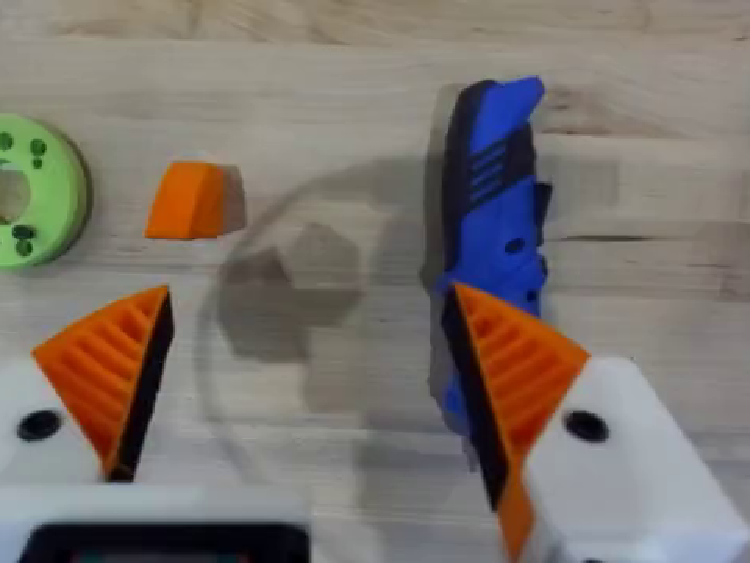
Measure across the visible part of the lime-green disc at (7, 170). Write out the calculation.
Actual span ≈ 8.6 cm
Edge pixels: (7, 114), (7, 268)
Span in pixels = 268 − 114 = 154 px
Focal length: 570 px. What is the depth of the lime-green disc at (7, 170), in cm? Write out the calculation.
Distance from the camera = focal length × actual span / span in pixels = 570 × 8.6 / 154 = 31.8 cm
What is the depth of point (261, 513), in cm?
9.2
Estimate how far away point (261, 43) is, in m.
0.332
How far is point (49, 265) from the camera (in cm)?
34.6
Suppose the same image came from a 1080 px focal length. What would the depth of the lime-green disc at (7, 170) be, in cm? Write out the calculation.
Distance from the camera = focal length × actual span / span in pixels = 1080 × 8.6 / 154 = 60.3 cm
